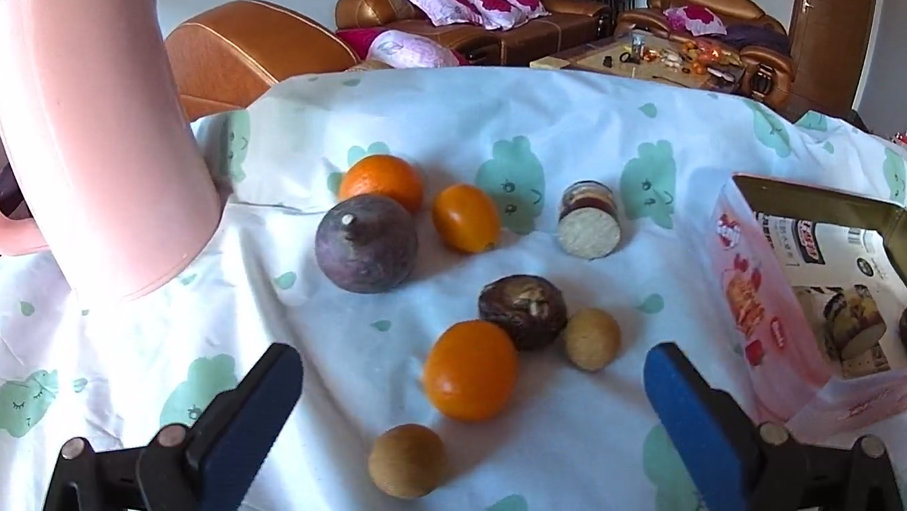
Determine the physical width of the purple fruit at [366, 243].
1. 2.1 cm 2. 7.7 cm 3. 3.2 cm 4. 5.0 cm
4.
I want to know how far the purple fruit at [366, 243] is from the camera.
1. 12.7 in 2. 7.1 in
2.
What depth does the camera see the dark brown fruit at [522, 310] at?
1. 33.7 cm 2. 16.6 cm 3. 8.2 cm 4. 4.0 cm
2.
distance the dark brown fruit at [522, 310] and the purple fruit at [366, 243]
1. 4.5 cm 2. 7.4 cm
2.
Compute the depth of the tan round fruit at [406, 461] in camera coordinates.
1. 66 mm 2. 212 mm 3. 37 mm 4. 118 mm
4.
